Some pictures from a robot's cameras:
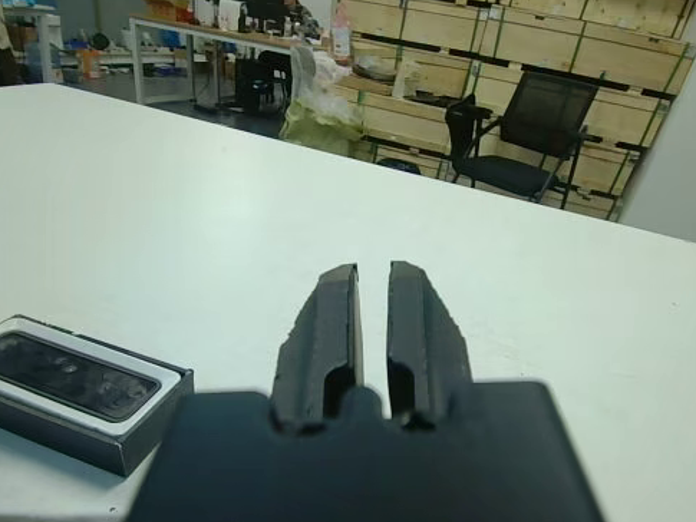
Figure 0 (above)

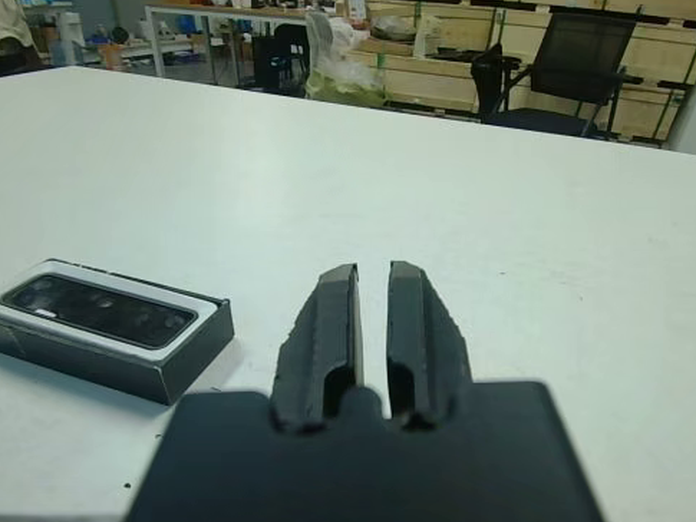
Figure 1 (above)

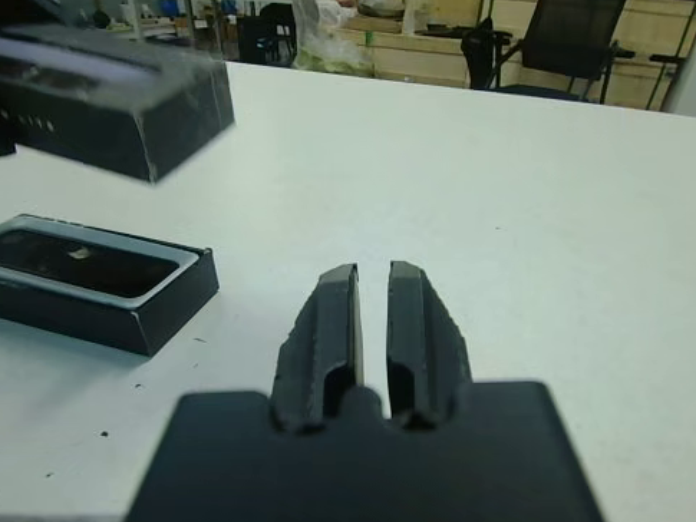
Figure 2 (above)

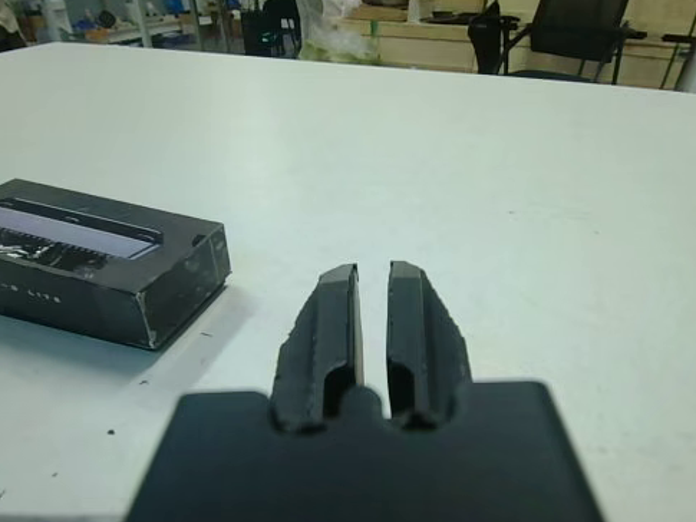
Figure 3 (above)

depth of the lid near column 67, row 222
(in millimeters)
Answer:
Depth: 190 mm.
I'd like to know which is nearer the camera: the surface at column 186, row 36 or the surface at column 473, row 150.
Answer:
The surface at column 473, row 150 is closest.
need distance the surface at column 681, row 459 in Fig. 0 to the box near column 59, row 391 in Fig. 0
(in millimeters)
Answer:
It's about 322 mm.
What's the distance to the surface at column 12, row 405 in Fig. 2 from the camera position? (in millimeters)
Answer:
It's 149 mm away.
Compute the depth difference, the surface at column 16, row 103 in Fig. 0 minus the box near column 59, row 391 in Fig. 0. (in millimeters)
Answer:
About 505 mm further away.
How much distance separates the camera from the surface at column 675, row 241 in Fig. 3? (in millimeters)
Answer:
It's roughly 226 mm from the lens.
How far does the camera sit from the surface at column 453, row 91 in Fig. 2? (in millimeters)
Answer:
595 mm or so.
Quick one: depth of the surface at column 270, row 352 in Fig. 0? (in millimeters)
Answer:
That's 264 mm.
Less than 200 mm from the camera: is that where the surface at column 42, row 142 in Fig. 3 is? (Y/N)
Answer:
N
